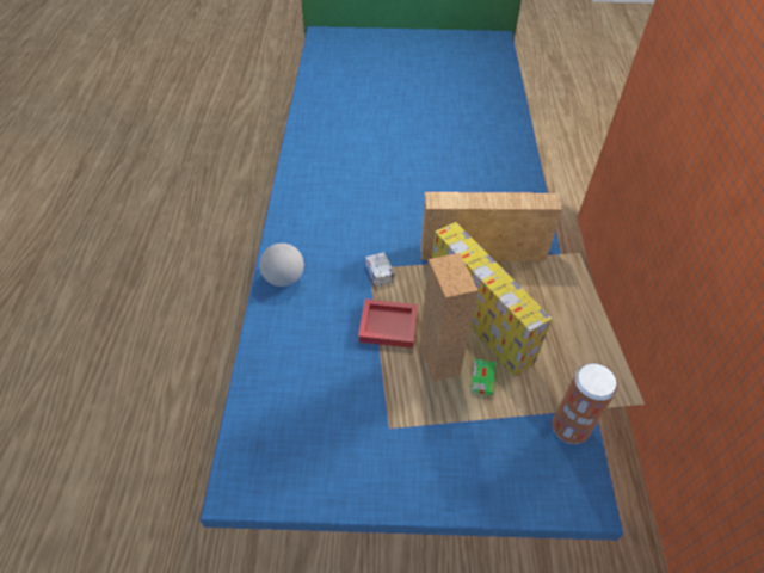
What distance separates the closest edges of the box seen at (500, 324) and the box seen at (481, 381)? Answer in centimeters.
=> 1.2
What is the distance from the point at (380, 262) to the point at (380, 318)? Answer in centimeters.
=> 10.9
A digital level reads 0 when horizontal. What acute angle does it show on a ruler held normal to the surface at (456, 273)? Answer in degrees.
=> 90
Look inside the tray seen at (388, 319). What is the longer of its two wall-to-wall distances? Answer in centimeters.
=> 6.9
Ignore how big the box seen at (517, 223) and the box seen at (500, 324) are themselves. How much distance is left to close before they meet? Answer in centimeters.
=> 2.6
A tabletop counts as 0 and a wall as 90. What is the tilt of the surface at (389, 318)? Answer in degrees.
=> 0
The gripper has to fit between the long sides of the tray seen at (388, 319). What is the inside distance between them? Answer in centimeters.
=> 5.6
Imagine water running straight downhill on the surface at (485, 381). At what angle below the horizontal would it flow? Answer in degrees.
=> 0
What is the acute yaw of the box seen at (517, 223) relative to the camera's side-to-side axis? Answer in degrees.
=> 0
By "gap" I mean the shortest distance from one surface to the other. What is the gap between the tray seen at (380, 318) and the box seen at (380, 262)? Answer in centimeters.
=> 4.2
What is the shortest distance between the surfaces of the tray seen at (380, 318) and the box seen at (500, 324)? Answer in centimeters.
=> 5.4
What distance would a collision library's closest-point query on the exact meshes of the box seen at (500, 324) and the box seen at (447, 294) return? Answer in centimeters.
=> 4.8
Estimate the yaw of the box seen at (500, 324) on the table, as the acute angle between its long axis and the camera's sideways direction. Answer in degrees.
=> 58
